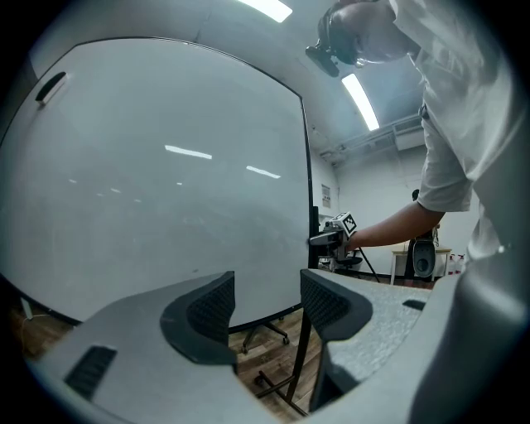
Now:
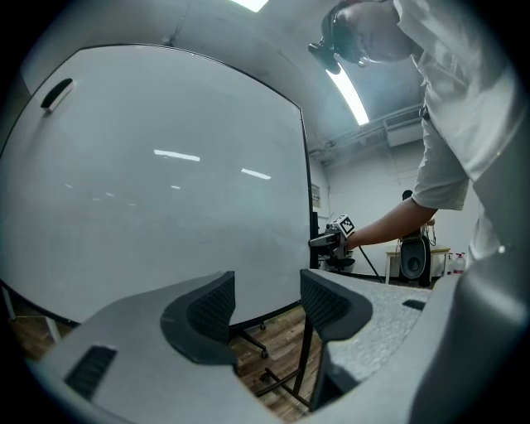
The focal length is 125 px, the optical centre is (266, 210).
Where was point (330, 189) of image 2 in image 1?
[340, 189]
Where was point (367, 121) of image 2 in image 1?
[377, 126]
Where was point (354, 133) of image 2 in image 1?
[364, 137]
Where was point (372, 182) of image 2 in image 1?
[380, 184]
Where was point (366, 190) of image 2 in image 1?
[374, 192]
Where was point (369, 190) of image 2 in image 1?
[378, 191]
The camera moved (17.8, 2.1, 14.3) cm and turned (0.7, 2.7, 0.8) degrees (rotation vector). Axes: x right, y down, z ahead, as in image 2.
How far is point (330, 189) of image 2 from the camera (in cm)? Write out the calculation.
In image 1: (340, 189)
Lens distortion: too large to triangulate
Depth ≈ 335.8 cm
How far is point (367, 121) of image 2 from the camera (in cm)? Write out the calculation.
In image 1: (377, 126)
Lens distortion: too large to triangulate
Depth ≈ 152.5 cm
